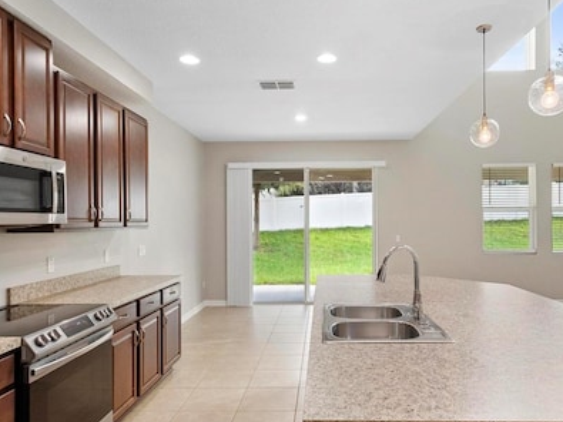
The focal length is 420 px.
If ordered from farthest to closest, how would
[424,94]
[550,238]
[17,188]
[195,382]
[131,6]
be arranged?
[550,238] > [424,94] > [195,382] > [131,6] > [17,188]

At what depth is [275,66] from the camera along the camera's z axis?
140 inches

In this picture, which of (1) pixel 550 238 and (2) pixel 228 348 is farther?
(1) pixel 550 238

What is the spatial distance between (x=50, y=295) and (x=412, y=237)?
16.8ft

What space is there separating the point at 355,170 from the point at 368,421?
5.96m

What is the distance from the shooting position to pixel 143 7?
105 inches

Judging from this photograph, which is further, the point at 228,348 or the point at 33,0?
the point at 228,348

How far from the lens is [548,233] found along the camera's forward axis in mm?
6268

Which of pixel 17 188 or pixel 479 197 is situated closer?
pixel 17 188

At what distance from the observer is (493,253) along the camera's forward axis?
6372 millimetres

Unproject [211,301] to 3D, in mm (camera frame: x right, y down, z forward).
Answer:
(-1105, 1476, 6905)

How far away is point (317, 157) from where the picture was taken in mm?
6808

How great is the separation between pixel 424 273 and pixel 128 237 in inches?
175

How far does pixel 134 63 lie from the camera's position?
3576 mm

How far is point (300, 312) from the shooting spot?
20.3ft

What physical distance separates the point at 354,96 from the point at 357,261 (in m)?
3.17

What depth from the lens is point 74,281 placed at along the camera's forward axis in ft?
10.9

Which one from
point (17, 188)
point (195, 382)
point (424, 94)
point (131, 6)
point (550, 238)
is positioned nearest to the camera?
point (17, 188)

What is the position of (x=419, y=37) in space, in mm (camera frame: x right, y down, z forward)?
(978, -1210, 2937)

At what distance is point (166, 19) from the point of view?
280 centimetres

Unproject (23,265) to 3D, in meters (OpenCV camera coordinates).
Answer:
(-1.62, 0.35, 2.81)

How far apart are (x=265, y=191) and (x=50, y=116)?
15.1ft

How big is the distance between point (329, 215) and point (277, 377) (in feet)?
11.7
